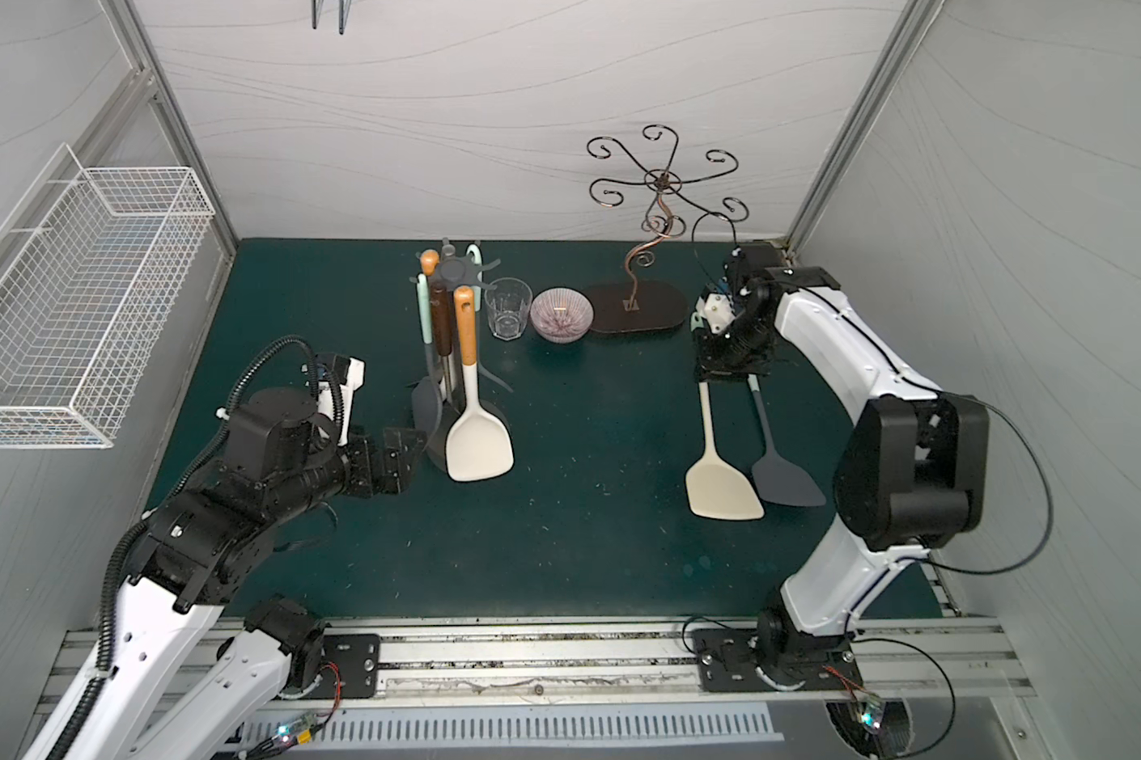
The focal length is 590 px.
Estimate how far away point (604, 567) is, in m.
0.835
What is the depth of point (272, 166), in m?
1.113
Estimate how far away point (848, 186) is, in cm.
110.9
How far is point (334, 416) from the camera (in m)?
0.558
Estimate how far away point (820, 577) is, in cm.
60.7
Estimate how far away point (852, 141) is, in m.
1.052
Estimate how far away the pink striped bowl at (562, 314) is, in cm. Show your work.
Edge pixels: (540, 293), (583, 336)
Physical size ~ 11.0 cm
Size in pixels = sqrt((583 - 540)**2 + (336 - 293)**2) = 61 px
Distance = focal length * physical size / size in pixels = 590 * 11.0 / 61 = 106.4 cm
